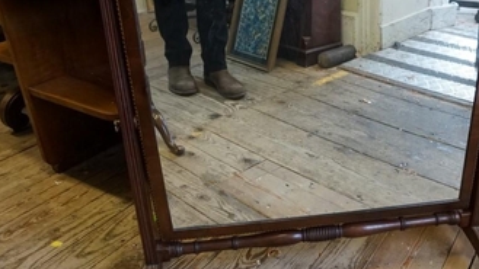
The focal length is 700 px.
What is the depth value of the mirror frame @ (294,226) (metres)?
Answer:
1.094 m
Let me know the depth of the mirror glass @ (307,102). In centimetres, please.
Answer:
109.8 cm
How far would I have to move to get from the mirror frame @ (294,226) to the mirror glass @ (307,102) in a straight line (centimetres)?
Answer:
19.6 cm
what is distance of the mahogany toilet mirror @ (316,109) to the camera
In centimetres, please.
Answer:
110.6 cm
